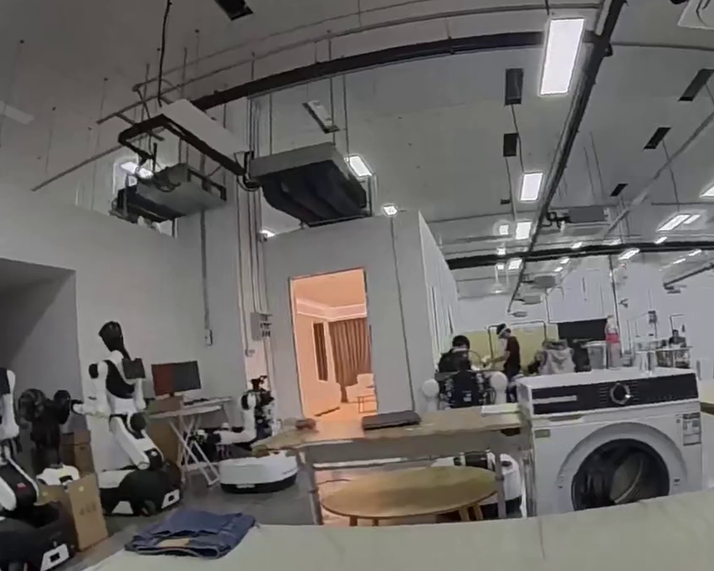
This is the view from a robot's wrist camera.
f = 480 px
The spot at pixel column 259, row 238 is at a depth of 706 cm.
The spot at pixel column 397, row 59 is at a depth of 413 cm.
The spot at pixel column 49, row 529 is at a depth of 216 cm.
